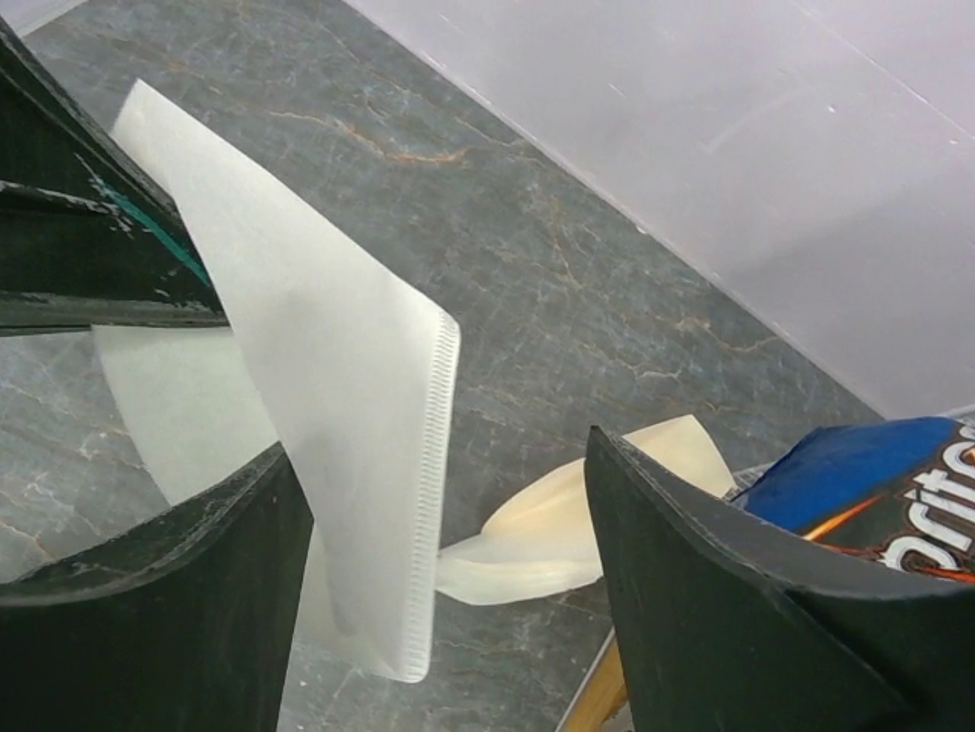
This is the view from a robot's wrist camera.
(1) Does the blue chip bag seen at [901, 491] appear somewhere other than left of the photo's centre?
Solution: yes
(2) Which way should the camera turn, right or left, for the blue chip bag seen at [901, 491] to still be visible after whatever is at the centre of the current view has left the frame?
Solution: right
(3) Which edge of the photo, left or right, is the paper seen at [182, 382] farther from?
Solution: right
